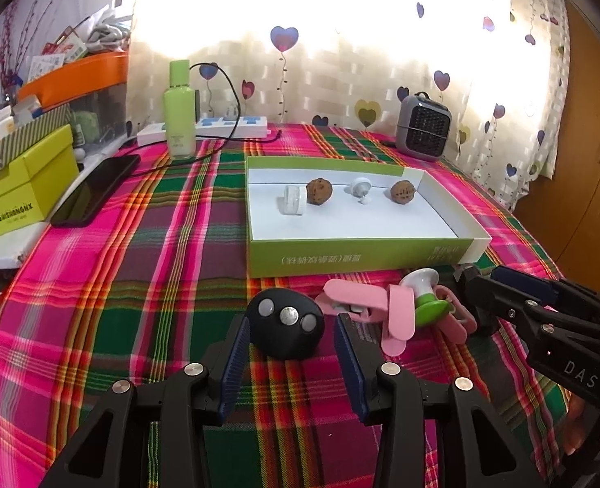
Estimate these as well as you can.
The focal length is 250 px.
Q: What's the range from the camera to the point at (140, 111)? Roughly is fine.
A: Maybe 0.44 m.
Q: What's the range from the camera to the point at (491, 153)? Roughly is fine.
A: Maybe 0.71 m.
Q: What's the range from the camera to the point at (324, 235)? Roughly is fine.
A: Maybe 0.23 m.
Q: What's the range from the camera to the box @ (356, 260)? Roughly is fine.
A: Maybe 0.18 m.
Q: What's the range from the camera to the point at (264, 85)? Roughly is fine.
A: Maybe 0.49 m.
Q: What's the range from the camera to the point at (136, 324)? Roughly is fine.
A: Maybe 0.14 m.
